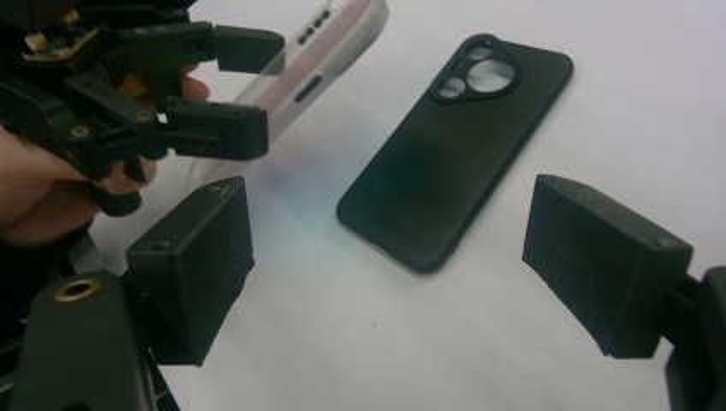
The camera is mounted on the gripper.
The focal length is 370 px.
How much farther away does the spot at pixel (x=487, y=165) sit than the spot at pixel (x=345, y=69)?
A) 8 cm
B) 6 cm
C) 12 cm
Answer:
B
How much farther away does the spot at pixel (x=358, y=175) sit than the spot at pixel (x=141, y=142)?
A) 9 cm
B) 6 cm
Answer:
A
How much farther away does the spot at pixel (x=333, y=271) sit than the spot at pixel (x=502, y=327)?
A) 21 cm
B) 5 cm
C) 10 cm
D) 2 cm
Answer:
B
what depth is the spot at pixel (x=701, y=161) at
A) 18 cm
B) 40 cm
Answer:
A
